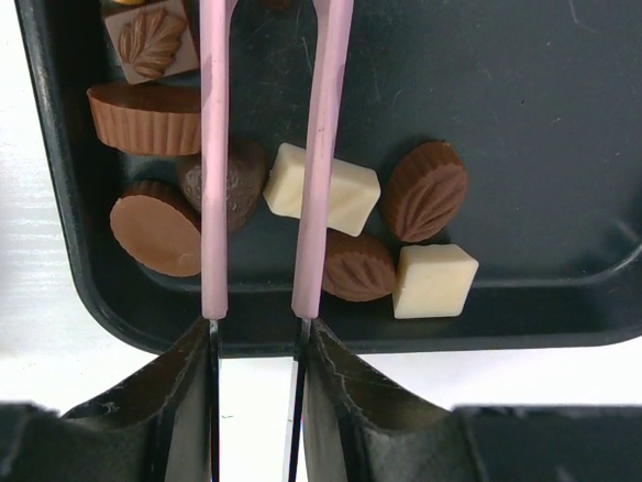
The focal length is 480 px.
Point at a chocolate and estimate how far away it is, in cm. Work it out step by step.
Pixel: (425, 187)
Edges: (389, 227), (457, 159)
Size in the image = √((457 − 389)² + (227 − 159)²) = 96 px
Actual size ≈ 3.1 cm
Distance = focal length × actual size ÷ size in the image = 480 × 3.1 ÷ 96 = 15.5 cm
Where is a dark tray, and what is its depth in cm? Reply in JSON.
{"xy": [572, 92], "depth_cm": 15.9}
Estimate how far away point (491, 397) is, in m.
0.250
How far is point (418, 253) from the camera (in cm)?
17.9
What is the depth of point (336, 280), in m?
0.176
